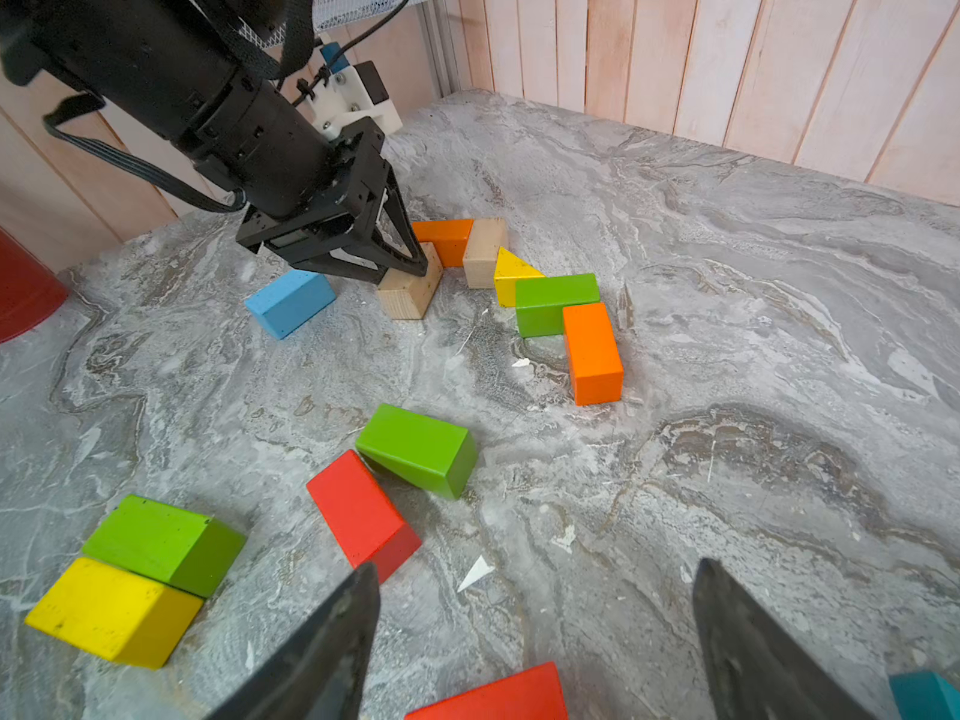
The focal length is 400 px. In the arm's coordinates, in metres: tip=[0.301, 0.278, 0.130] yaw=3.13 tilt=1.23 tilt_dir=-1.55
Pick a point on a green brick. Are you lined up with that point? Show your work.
Green brick: at (176, 546)
Where the gripper would land if it went straight down: (566, 670)
Error right in the image: about -0.190 m
Error up in the image: about 0.045 m
Image right, in the arm's axes = (cos(yaw), sin(yaw)) = (cos(3.13), sin(3.13)) = (-1.000, 0.012)
Image up, in the arm's axes = (-sin(yaw), cos(yaw)) = (-0.012, -1.000)
Move = error right * image right + error up * image up = -0.190 * (-1.000, 0.012) + 0.045 * (-0.012, -1.000) = (0.189, -0.047) m
New position = tip + move = (0.301, 0.278) + (0.189, -0.047) = (0.490, 0.231) m
Distance to move = sqrt(0.189^2 + (-0.047)^2) = 0.195 m
Lined up (within 0.02 m)? 0.195 >= 0.02, so no
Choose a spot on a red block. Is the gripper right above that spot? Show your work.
Red block: at (368, 526)
Where the gripper would land if it went straight down: (566, 670)
Error right in the image: about -0.094 m
Error up in the image: about 0.051 m
Image right, in the arm's axes = (cos(yaw), sin(yaw)) = (cos(3.13), sin(3.13)) = (-1.000, 0.012)
Image up, in the arm's axes = (-sin(yaw), cos(yaw)) = (-0.012, -1.000)
Move = error right * image right + error up * image up = -0.094 * (-1.000, 0.012) + 0.051 * (-0.012, -1.000) = (0.093, -0.052) m
New position = tip + move = (0.301, 0.278) + (0.093, -0.052) = (0.394, 0.226) m
Distance to move = sqrt(0.093^2 + (-0.052)^2) = 0.107 m
Lined up (within 0.02 m)? 0.107 >= 0.02, so no
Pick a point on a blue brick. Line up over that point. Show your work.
Blue brick: at (300, 293)
Where the gripper would land if it went straight down: (566, 670)
Error right in the image: about -0.205 m
Error up in the image: about 0.232 m
Image right, in the arm's axes = (cos(yaw), sin(yaw)) = (cos(3.13), sin(3.13)) = (-1.000, 0.012)
Image up, in the arm's axes = (-sin(yaw), cos(yaw)) = (-0.012, -1.000)
Move = error right * image right + error up * image up = -0.205 * (-1.000, 0.012) + 0.232 * (-0.012, -1.000) = (0.202, -0.234) m
New position = tip + move = (0.301, 0.278) + (0.202, -0.234) = (0.503, 0.044) m
Distance to move = sqrt(0.202^2 + (-0.234)^2) = 0.309 m
Lined up to begin with (within 0.02 m)? 0.309 >= 0.02, so no
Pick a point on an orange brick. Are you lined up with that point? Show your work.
Orange brick: at (592, 351)
Where the gripper would land if it went straight down: (566, 670)
Error right in the image: about 0.024 m
Error up in the image: about 0.149 m
Image right, in the arm's axes = (cos(yaw), sin(yaw)) = (cos(3.13), sin(3.13)) = (-1.000, 0.012)
Image up, in the arm's axes = (-sin(yaw), cos(yaw)) = (-0.012, -1.000)
Move = error right * image right + error up * image up = 0.024 * (-1.000, 0.012) + 0.149 * (-0.012, -1.000) = (-0.026, -0.149) m
New position = tip + move = (0.301, 0.278) + (-0.026, -0.149) = (0.275, 0.129) m
Distance to move = sqrt((-0.026)^2 + (-0.149)^2) = 0.151 m
Lined up (within 0.02 m)? 0.151 >= 0.02, so no
